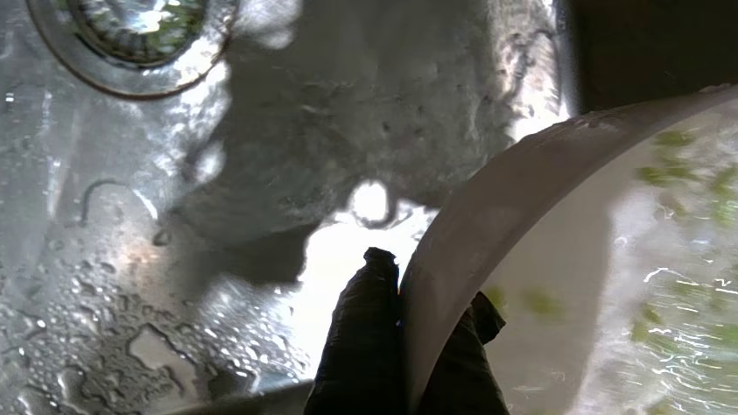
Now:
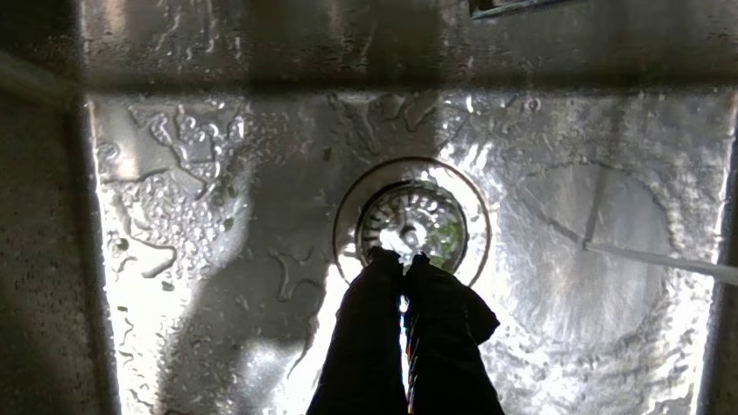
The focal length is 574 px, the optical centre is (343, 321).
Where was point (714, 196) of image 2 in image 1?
out of view
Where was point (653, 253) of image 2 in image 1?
out of view
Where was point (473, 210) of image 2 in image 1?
out of view
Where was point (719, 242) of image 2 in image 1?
out of view
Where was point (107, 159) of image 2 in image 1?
out of view
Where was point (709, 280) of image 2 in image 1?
out of view
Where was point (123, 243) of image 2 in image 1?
out of view
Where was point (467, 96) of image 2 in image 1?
out of view
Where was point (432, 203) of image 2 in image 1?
out of view
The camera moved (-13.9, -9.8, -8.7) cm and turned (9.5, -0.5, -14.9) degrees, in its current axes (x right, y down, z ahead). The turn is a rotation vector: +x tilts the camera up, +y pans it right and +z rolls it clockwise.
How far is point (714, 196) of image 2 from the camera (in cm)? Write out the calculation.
Match in image 1: out of view, so can't triangulate
Estimated depth ≈ 42.2 cm
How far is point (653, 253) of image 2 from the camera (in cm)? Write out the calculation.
Match in image 1: out of view, so can't triangulate
Estimated depth ≈ 43.7 cm
